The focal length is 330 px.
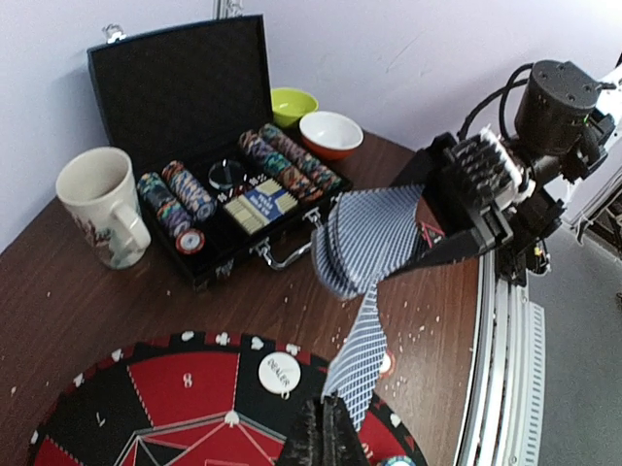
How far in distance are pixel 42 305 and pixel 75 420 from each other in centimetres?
16.3

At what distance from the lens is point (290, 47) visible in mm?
663

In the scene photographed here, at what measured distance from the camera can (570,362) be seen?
431mm

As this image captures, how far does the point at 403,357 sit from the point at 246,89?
19.56 inches

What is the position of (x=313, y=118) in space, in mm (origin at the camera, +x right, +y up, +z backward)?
(-14, 232, -583)

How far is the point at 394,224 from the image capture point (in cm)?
23.8

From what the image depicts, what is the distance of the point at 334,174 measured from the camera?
509 mm

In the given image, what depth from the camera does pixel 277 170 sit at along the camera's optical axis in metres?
0.496

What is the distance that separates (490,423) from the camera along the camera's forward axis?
0.354 meters

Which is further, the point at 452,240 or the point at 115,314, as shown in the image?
the point at 115,314

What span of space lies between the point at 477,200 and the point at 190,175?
38.8 cm

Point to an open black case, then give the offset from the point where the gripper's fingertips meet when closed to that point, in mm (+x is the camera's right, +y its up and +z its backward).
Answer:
(176, 86), offset (-220, 289, -333)

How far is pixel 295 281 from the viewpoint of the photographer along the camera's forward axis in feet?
1.417

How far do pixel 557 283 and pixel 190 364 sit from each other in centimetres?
65.9

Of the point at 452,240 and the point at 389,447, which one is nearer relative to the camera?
the point at 452,240

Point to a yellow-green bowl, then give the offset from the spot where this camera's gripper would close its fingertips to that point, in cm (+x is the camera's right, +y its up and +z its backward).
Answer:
(291,101), offset (-6.4, 35.2, -55.5)

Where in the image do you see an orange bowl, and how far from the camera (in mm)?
[330, 131], 602 mm

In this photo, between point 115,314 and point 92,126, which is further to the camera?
point 92,126

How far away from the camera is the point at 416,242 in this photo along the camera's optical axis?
0.814ft

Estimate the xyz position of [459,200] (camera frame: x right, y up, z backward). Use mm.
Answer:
(104, 32, -229)
